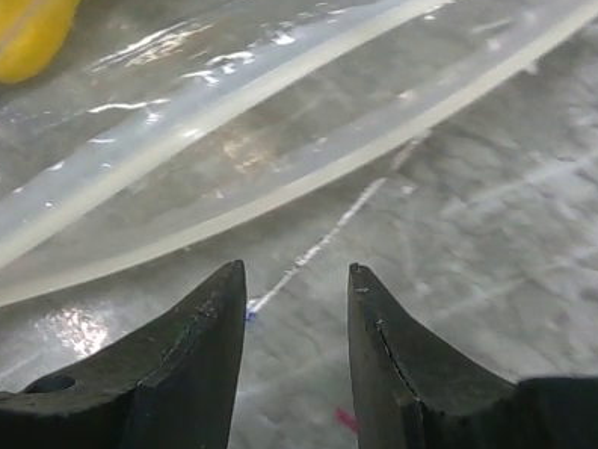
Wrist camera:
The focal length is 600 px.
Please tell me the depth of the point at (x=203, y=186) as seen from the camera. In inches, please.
As far as I can tell, the point at (x=203, y=186) is 7.3 inches from the camera.
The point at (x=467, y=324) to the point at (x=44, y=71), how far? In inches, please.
The distance from the point at (x=467, y=324) to the point at (x=44, y=71) is 6.1 inches.
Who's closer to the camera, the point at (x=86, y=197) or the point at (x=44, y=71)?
Out of the point at (x=86, y=197) and the point at (x=44, y=71), closest to the camera is the point at (x=86, y=197).
